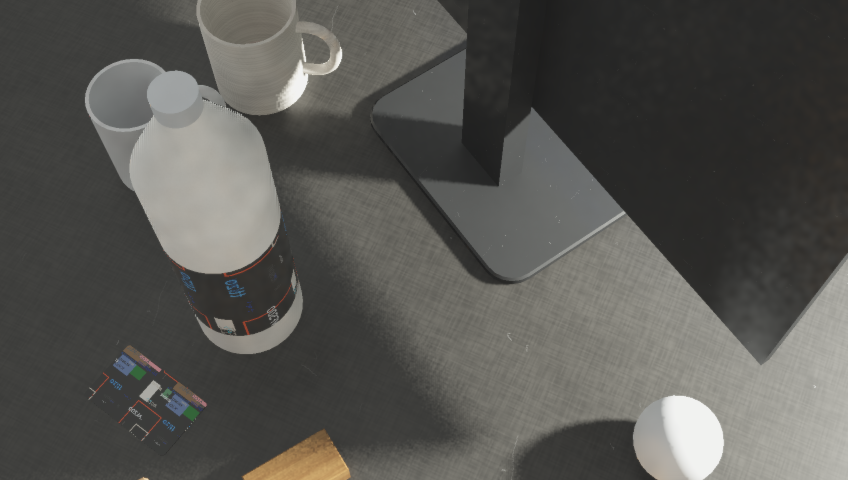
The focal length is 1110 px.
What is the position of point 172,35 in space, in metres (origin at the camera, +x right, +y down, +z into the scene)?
(-0.238, -0.193, 1.045)

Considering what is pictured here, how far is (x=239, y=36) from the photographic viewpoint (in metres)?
1.022

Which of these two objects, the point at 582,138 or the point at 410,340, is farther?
the point at 410,340

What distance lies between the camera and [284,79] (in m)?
0.972

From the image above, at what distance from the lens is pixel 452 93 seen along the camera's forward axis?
1.003 meters

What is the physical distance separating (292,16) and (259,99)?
0.091 meters

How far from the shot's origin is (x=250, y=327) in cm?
85.3

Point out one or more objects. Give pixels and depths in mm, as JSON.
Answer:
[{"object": "card", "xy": [146, 400], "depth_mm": 882}, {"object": "mug", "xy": [265, 63], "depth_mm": 939}]

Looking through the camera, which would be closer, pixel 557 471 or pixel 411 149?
pixel 557 471

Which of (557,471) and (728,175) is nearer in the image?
(728,175)

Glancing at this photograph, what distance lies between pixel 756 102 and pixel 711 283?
0.194 m

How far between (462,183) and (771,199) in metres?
0.353

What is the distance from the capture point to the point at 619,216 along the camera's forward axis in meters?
0.947

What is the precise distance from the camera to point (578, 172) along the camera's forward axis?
0.965m

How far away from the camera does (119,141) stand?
889 mm

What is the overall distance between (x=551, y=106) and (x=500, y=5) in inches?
4.34

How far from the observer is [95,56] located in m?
1.035

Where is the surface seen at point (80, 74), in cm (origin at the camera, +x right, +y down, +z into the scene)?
(-31.9, -15.4, 102.6)
